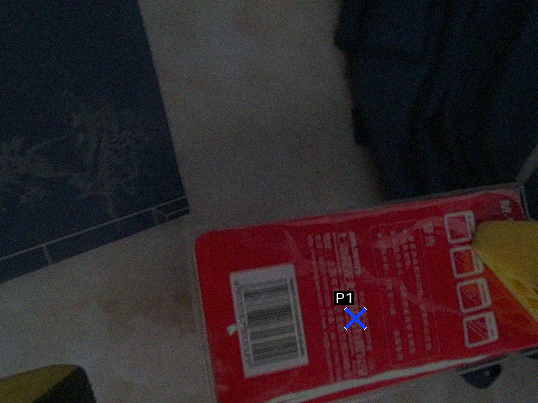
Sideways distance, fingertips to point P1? 0.7 inches to the right or so.
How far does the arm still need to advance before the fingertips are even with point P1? Looks like 3.8 inches.
